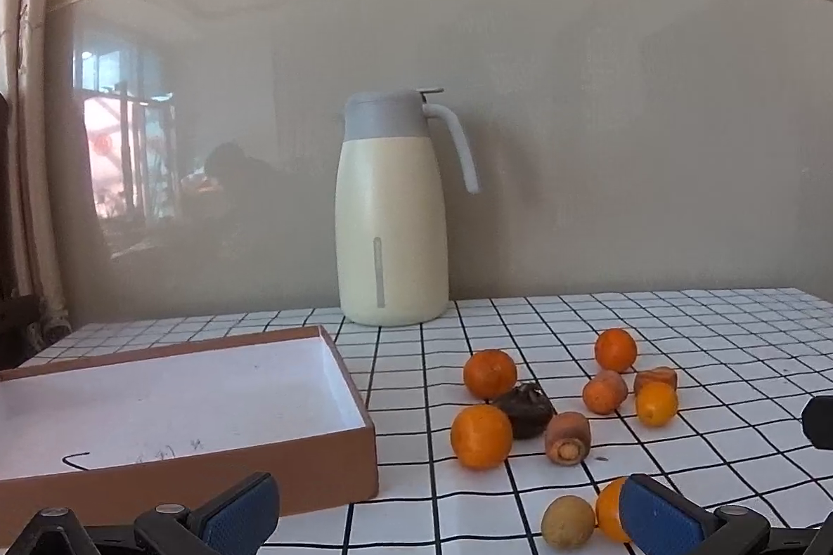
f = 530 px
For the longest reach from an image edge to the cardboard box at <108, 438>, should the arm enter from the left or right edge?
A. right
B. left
A

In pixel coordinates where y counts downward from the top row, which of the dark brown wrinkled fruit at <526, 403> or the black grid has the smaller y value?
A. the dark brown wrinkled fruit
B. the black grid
A

